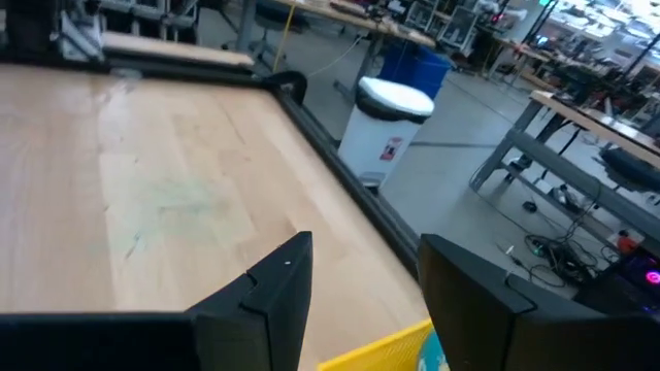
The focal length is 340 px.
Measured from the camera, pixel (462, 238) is 206.1 centimetres away.
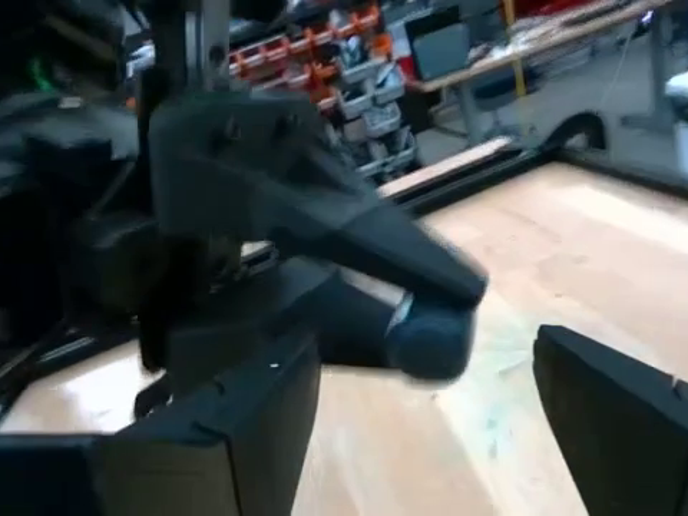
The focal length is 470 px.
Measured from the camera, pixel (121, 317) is 13.8 centimetres away.
